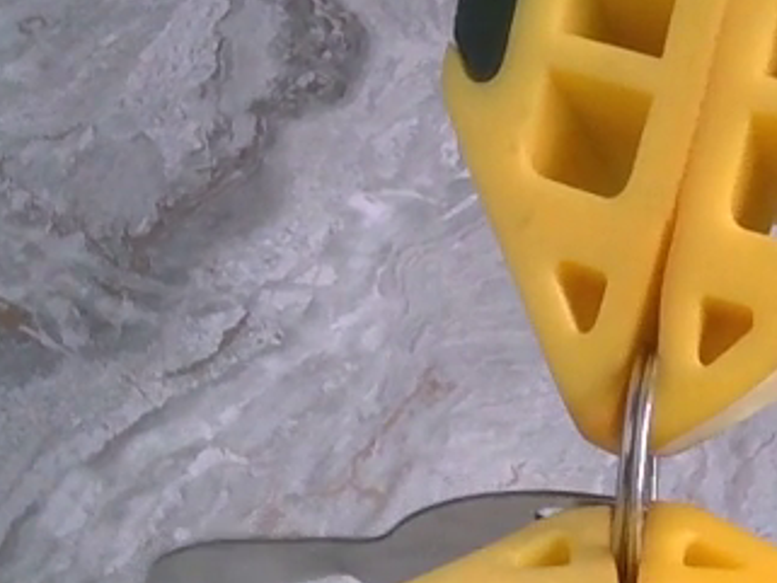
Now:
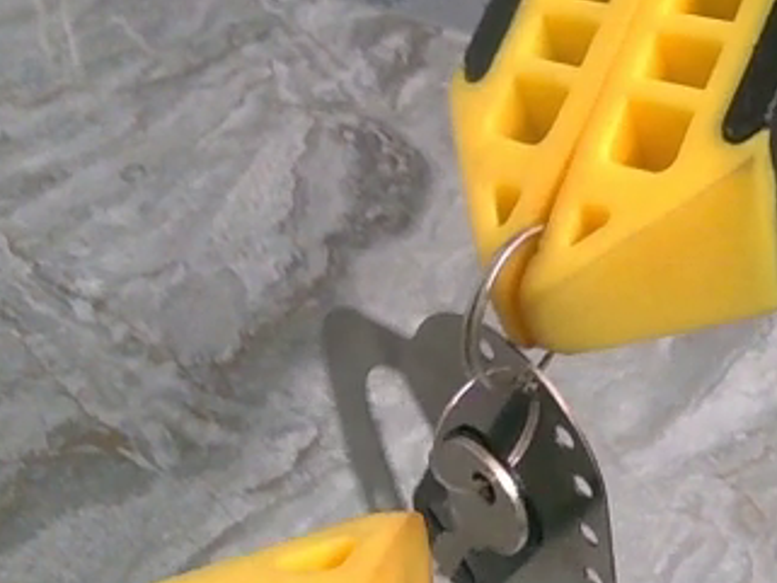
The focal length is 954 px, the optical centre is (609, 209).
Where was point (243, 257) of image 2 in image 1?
[159, 122]
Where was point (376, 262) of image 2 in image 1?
[309, 132]
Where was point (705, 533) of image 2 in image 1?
hidden
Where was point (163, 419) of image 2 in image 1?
[70, 295]
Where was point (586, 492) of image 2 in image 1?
moved
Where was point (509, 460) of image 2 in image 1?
moved
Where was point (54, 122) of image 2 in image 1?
out of view
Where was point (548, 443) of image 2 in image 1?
moved
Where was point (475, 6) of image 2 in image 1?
out of view
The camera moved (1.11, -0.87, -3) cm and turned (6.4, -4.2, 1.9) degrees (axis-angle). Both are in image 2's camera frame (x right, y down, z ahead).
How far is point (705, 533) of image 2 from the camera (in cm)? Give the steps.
Match in image 1: hidden, so can't triangulate
Estimated depth: about 40.4 cm
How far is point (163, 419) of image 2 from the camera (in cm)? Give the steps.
Match in image 1: (70, 295)
Lens distortion: small
With the camera's turn undone = (70, 295) rotated by (-6.4, 4.2, -1.9) degrees = (155, 415)
Shift in x = 155 - 163 = -8 px, too small to triangulate
Estimated depth: about 40.2 cm
